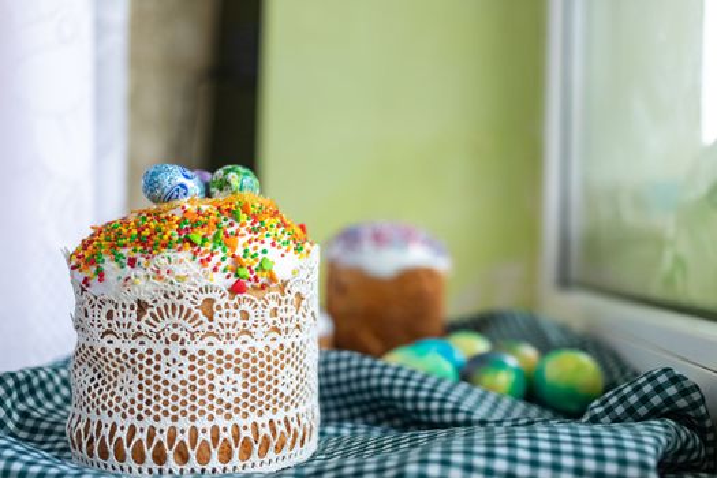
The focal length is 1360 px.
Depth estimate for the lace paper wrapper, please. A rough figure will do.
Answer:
about 72 centimeters
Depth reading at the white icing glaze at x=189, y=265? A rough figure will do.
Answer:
about 72 centimeters
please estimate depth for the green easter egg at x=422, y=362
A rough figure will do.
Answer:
about 99 centimeters
